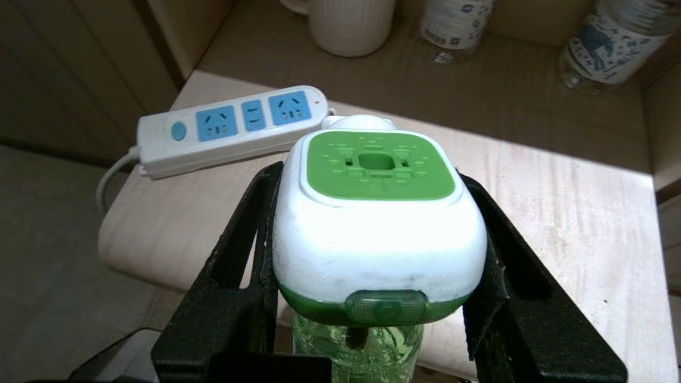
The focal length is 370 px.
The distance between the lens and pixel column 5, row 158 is 122 cm.
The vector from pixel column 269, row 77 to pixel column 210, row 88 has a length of 7 cm.
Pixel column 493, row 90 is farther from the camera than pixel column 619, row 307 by 10 cm.
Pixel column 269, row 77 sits 41 cm from the camera.
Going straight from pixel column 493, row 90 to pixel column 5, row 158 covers 153 cm.
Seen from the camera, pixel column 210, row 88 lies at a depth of 40 cm.
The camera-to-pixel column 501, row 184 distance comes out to 35 cm.
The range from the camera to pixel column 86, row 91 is 77 cm.
